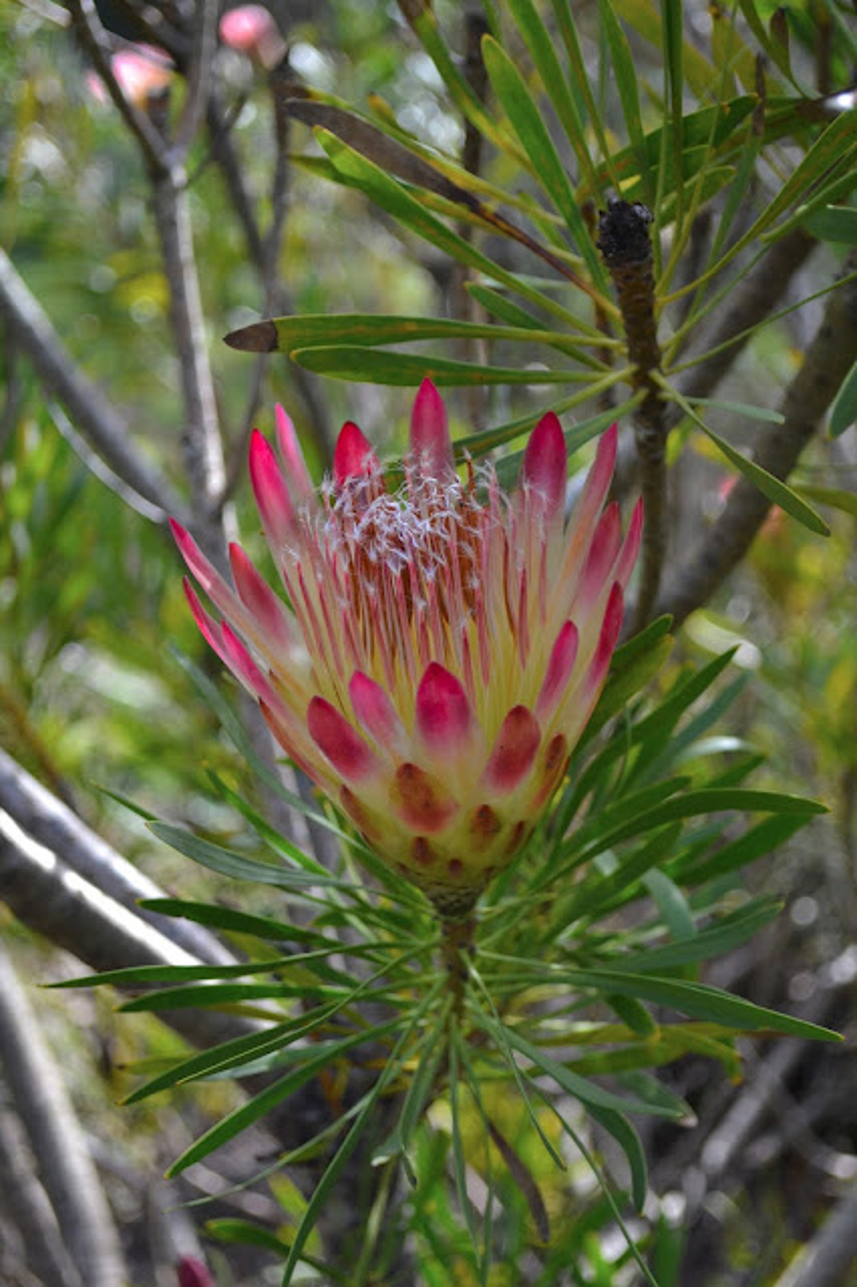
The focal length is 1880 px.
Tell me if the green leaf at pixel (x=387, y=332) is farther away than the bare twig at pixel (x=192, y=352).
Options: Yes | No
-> No
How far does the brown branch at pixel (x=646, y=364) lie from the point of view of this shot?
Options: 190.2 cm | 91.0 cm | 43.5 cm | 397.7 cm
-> 43.5 cm
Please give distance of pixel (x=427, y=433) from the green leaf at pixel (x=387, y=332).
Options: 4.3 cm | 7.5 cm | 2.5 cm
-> 2.5 cm
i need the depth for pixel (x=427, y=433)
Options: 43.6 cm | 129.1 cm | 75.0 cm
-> 43.6 cm
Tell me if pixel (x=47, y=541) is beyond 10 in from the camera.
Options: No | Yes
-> Yes
